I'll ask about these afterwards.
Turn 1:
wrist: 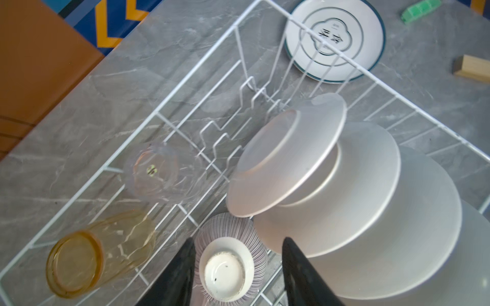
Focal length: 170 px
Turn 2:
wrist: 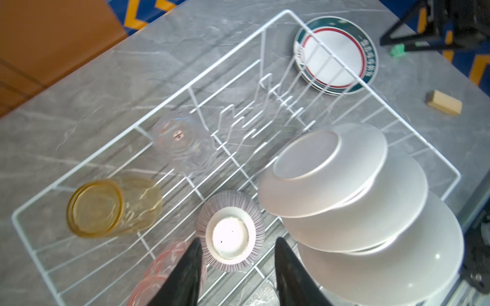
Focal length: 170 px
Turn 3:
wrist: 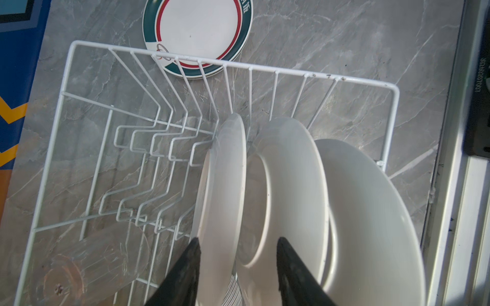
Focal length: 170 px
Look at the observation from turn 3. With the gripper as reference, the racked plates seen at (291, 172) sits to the right.
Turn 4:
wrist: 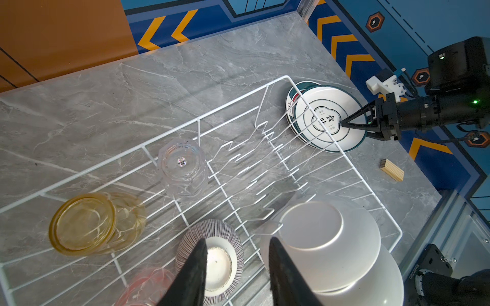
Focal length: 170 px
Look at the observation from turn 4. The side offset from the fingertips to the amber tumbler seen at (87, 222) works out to 16.9 cm left.
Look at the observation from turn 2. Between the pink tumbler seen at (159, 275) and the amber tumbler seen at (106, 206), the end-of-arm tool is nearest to the pink tumbler.
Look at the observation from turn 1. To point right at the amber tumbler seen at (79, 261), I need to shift 17.1 cm left and 9.7 cm down.
